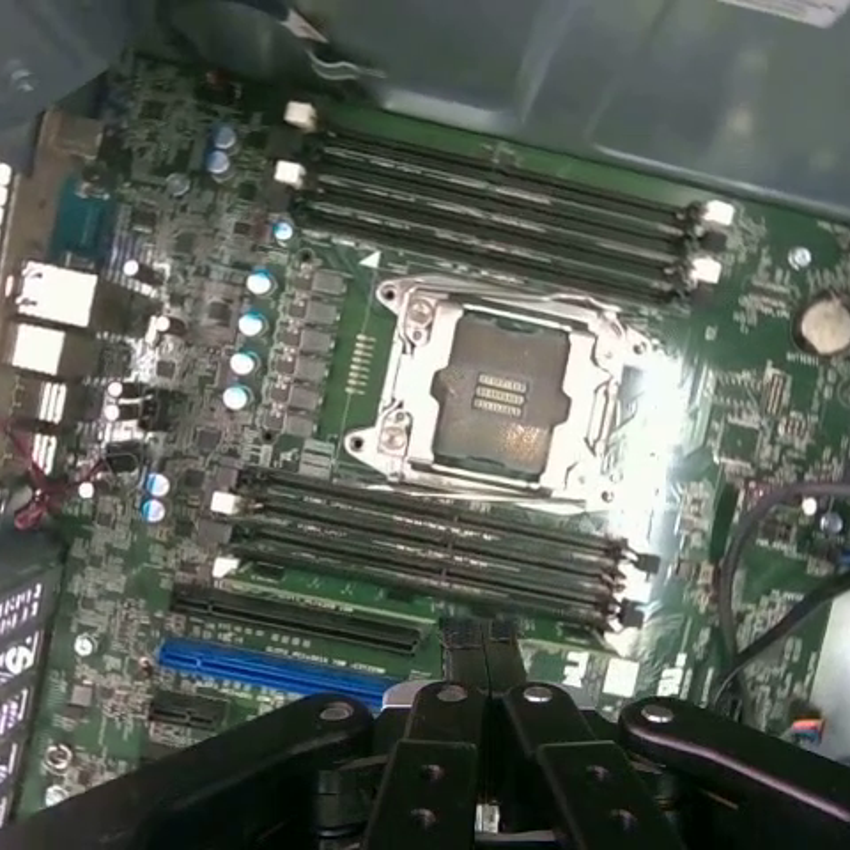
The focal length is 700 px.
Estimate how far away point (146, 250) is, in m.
0.250
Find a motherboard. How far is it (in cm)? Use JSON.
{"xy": [427, 372], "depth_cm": 24.9}
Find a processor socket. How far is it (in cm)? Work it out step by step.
Position in the image: (498, 406)
Edge pixels: (386, 372), (614, 413)
Apparent span = √((614 - 386)² + (413 - 372)²) = 232 px
Real span ≈ 8.5 cm
Depth = focal length · real span / apparent span = 700 · 8.5 / 232 = 25.6 cm
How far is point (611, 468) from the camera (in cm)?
25.9
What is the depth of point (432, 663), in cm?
26.0
